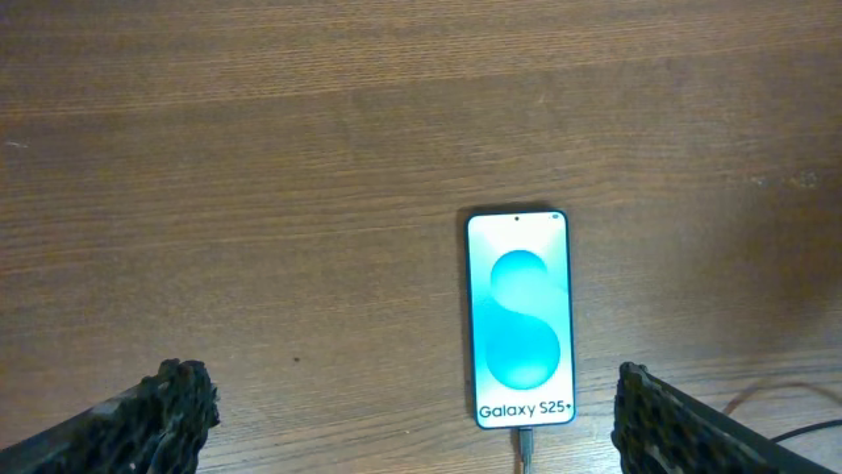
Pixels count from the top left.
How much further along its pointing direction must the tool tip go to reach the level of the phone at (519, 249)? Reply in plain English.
For the fingertips to be even with the phone at (519, 249), the arm must advance 20.6 cm.
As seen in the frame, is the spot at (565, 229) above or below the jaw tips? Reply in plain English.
In the frame, the spot at (565, 229) is above the jaw tips.
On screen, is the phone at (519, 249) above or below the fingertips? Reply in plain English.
In the 2D image, the phone at (519, 249) is above the fingertips.
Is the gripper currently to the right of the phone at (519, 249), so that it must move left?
No
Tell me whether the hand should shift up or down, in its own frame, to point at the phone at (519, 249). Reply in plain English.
In the tool frame, pointing straight at the phone at (519, 249) requires the gripper to move down.
